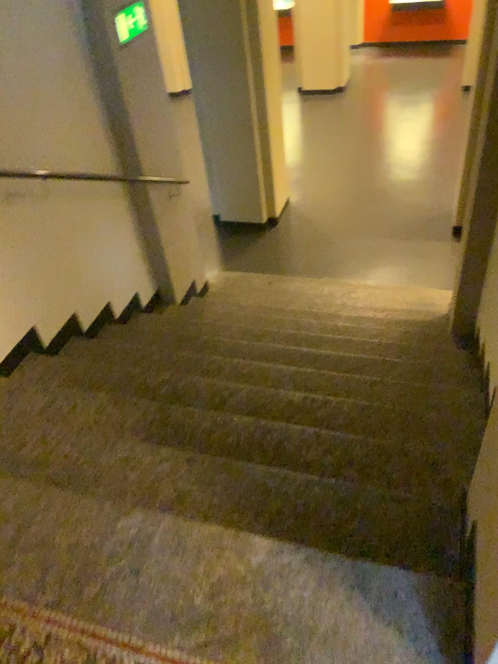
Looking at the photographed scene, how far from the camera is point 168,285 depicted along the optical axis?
13.5ft

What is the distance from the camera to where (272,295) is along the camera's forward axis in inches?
174

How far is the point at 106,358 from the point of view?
9.37 ft

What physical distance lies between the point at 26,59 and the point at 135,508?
83.8 inches

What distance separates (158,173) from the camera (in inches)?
145

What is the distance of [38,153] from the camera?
8.82 feet

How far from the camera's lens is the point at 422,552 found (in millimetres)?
1438

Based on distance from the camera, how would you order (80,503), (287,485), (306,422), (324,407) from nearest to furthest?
1. (80,503)
2. (287,485)
3. (306,422)
4. (324,407)

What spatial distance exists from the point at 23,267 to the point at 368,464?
1.87m

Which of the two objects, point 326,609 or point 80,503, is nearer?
point 326,609

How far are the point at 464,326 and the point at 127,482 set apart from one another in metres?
2.22

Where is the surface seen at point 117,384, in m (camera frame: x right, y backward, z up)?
(-0.61, -2.54, -0.27)

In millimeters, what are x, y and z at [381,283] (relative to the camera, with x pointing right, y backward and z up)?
(1215, -4984, 384)

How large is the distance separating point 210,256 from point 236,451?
2991 millimetres

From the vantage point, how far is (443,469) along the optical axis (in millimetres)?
1793

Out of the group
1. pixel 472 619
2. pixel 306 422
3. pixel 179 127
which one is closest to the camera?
pixel 472 619

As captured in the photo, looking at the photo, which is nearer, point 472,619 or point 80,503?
point 472,619

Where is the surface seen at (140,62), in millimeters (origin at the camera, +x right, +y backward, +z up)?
(-634, -3223, 1546)

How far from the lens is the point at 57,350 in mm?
2949

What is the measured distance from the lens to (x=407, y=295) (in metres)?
4.57

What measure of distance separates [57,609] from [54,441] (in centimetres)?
77

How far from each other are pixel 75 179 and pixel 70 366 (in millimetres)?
1034

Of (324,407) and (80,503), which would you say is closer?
(80,503)
